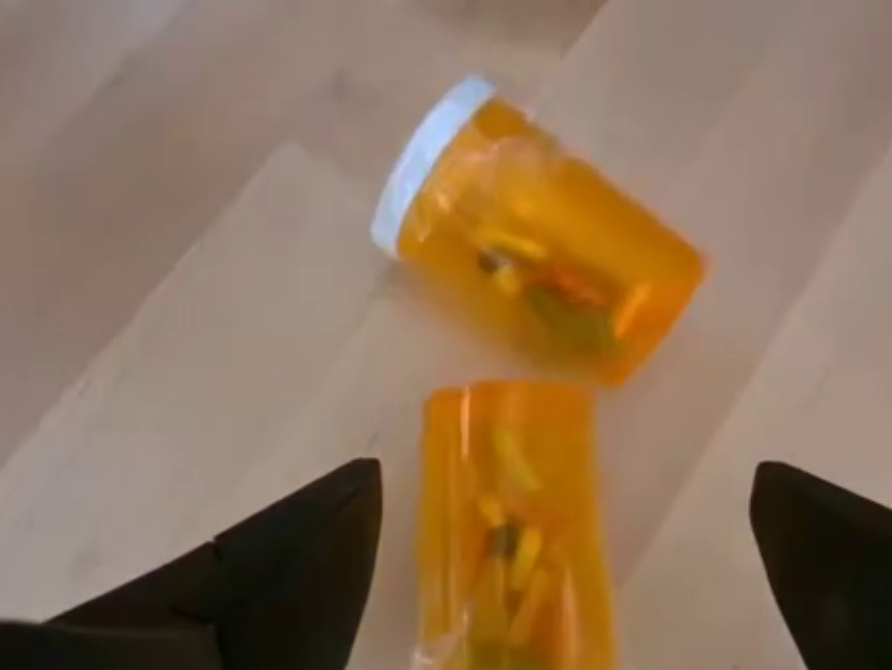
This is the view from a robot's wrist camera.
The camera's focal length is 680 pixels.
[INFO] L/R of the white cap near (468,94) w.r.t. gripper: Left.
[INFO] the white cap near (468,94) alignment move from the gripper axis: Left 0.018m; up 0.064m.
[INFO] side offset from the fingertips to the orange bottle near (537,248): Left 0.003m.
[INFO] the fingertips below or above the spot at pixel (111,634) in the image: Above.
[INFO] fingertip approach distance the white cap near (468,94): 0.060m.
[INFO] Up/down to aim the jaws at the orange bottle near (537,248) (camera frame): Up.
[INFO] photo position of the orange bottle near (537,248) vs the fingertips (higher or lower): Higher.
